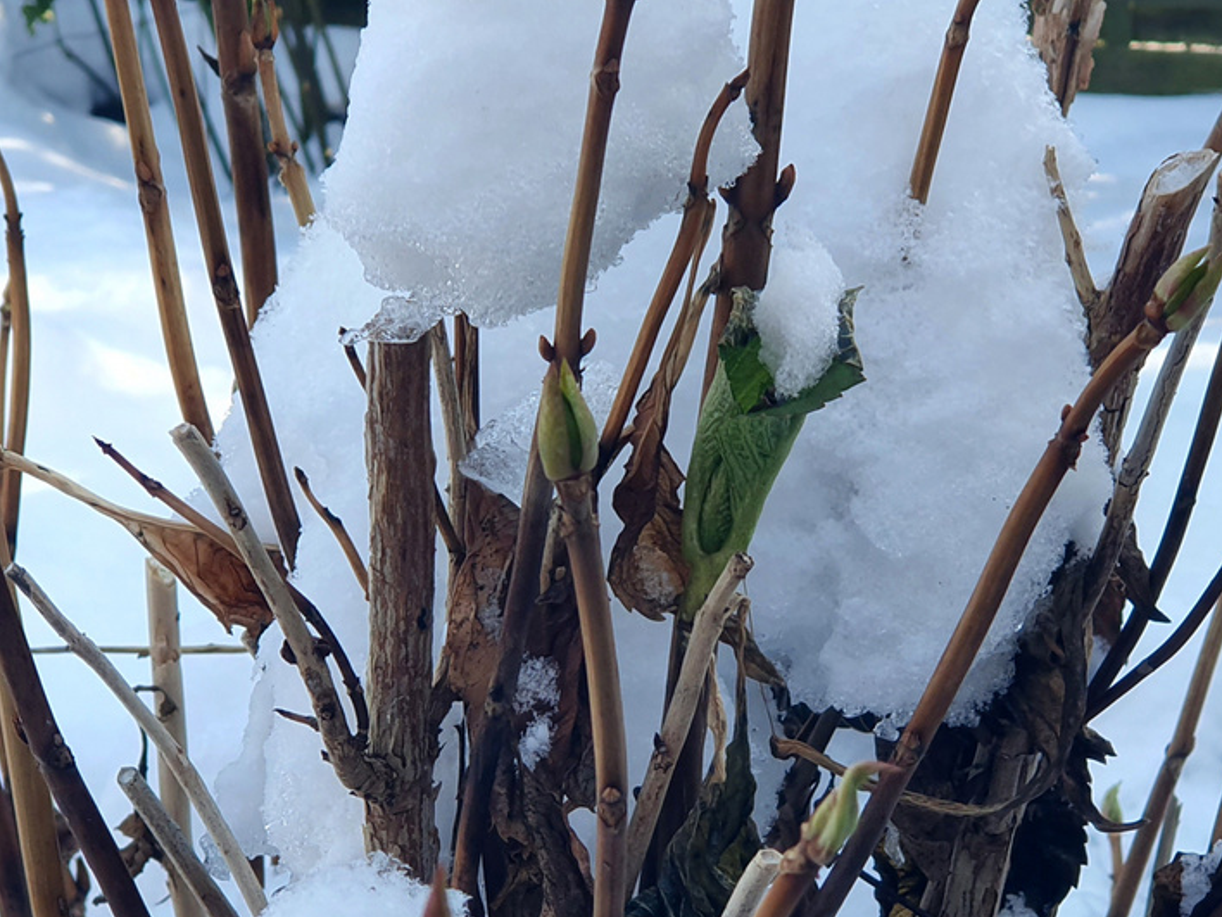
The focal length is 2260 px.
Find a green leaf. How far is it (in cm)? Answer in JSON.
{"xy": [748, 441], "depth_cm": 49.4}
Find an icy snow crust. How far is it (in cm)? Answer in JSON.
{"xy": [522, 54], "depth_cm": 53.5}
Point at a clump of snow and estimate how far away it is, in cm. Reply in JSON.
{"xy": [919, 297], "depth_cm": 60.4}
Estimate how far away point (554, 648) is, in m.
0.578
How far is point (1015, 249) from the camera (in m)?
0.606
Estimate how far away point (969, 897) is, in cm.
60.7
